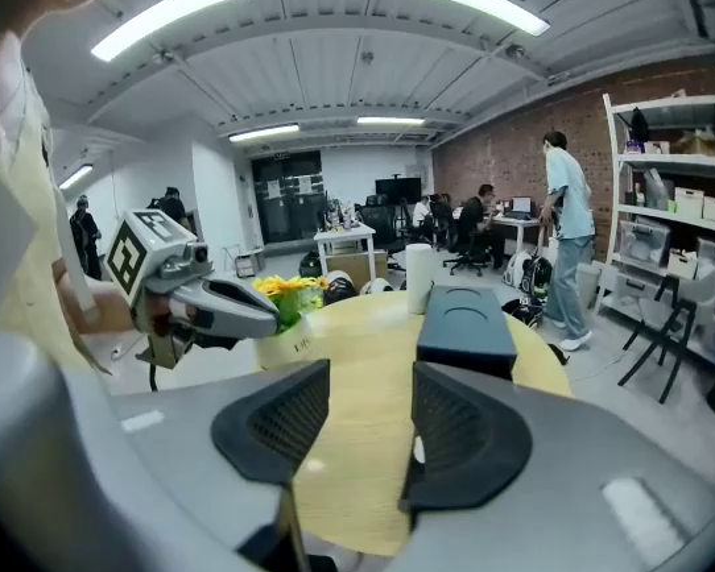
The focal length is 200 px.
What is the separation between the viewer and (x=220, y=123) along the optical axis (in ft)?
8.45

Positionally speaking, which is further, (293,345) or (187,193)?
(187,193)

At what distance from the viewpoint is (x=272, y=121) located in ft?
9.03

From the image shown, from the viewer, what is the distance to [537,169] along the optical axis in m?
1.95

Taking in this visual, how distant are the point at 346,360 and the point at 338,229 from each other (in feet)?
6.66

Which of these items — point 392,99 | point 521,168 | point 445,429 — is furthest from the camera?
point 392,99

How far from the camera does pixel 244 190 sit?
4174mm

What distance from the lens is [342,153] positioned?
4387mm

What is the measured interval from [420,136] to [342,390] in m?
5.76

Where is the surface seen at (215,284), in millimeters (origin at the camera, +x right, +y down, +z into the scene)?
(-160, 1, 200)

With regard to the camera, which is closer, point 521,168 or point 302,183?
point 521,168

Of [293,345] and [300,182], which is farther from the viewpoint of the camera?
[300,182]

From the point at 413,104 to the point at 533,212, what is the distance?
2855mm

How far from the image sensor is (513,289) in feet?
6.52

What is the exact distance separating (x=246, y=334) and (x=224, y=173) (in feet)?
15.31

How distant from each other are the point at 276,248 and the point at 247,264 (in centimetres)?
153.3

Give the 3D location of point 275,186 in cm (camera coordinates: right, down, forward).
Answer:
(-217.2, -254.0, 459.6)

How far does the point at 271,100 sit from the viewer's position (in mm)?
2287

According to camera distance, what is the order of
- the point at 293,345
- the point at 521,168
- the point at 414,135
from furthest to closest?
the point at 414,135 → the point at 521,168 → the point at 293,345

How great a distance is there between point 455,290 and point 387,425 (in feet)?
1.08

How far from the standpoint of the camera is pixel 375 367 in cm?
35.4

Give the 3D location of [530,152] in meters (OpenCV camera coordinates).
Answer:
(2.587, -1.942, 1.956)

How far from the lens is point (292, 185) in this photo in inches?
181.61
